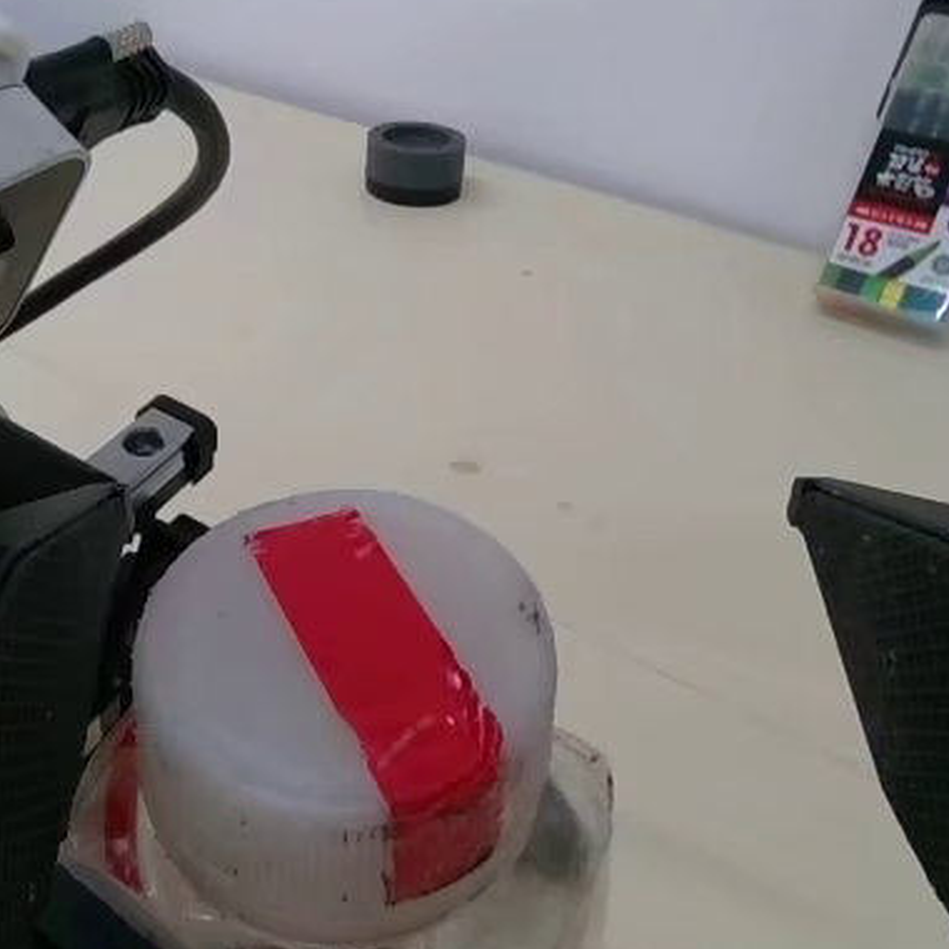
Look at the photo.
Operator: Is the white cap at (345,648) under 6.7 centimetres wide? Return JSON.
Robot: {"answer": true}
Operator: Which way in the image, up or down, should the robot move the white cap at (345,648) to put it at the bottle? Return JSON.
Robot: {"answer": "down"}
